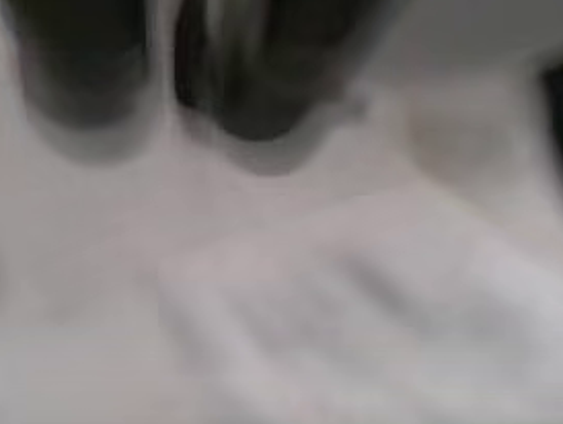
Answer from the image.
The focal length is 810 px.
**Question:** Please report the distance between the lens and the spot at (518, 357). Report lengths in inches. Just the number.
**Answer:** 25.4

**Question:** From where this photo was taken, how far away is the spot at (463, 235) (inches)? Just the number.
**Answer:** 25.1

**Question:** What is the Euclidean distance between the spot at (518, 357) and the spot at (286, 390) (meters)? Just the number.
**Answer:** 0.176

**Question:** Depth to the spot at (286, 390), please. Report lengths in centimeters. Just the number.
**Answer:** 61.5

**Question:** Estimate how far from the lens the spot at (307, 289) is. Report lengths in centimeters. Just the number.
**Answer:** 61.7

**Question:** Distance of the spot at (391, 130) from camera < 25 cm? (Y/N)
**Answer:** N

